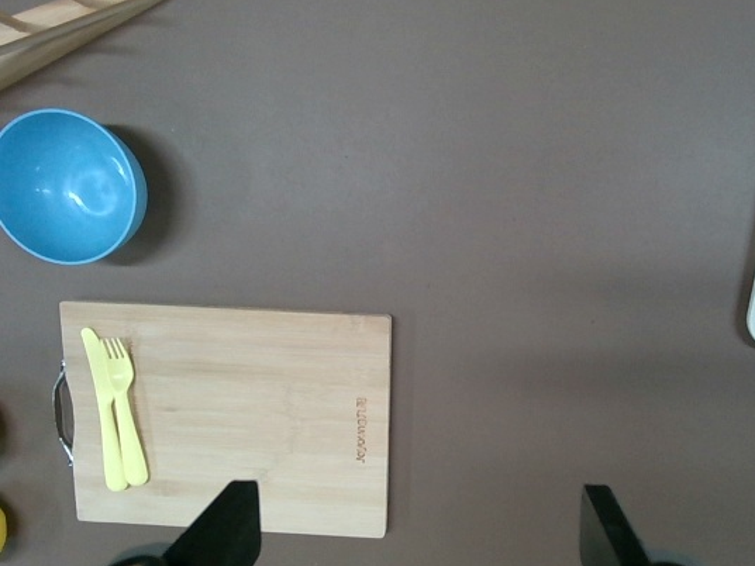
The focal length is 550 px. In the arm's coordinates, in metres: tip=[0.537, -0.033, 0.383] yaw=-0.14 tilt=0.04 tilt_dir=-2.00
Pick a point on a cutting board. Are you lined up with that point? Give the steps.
Cutting board: at (271, 397)
Where the gripper would land: (450, 320)
Error right in the image ~ -0.182 m
Error up in the image ~ -0.074 m
Image right, in the arm's axes = (cos(yaw), sin(yaw)) = (cos(-0.14), sin(-0.14)) = (0.990, -0.140)
Image up, in the arm's axes = (-sin(yaw), cos(yaw)) = (0.140, 0.990)
Move = error right * image right + error up * image up = -0.182 * (0.990, -0.140) + (-0.074) * (0.140, 0.990) = (-0.191, -0.048) m
New position = tip + move = (0.537, -0.033) + (-0.191, -0.048) = (0.346, -0.081) m
Length of the move = sqrt((-0.191)**2 + (-0.048)**2) = 0.197 m
Lined up (within 0.02 m)? 0.197 >= 0.02, so no
